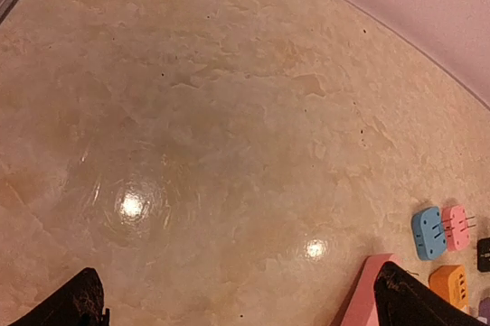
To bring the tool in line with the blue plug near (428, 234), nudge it right.
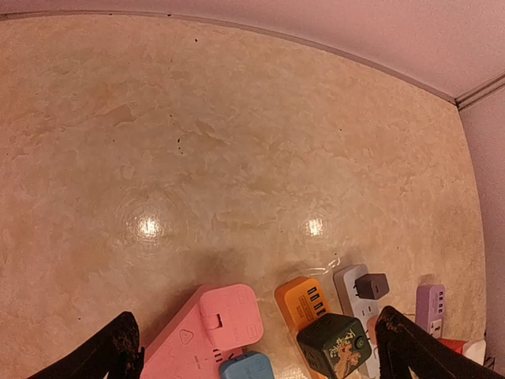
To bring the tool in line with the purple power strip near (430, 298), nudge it right.
